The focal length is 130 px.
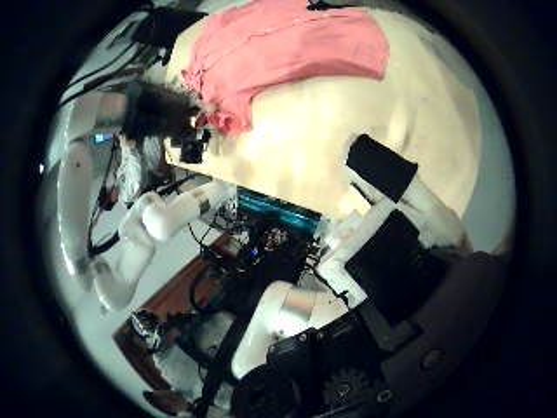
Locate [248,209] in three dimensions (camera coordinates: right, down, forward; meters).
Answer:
(-0.103, 0.018, 0.525)

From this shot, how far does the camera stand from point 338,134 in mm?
241

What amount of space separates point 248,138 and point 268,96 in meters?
0.124

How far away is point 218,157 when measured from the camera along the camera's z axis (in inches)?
16.26

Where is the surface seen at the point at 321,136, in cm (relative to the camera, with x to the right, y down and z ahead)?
(10.5, -15.1, 25.9)

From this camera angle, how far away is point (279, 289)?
0.619 feet

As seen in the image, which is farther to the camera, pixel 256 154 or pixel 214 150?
pixel 214 150

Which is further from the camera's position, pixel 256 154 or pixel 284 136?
pixel 256 154

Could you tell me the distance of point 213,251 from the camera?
28.9 centimetres

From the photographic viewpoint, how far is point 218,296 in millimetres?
566

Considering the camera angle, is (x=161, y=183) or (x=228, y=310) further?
(x=161, y=183)

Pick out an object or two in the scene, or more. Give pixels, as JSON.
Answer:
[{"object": "shirt", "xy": [288, 53]}]

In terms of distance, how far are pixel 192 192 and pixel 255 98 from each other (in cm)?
33.3

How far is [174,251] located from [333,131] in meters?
2.068

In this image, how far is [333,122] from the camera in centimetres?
23.5

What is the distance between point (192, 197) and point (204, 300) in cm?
55.3

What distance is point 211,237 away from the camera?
1.779 meters

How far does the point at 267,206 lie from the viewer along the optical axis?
47.4 cm
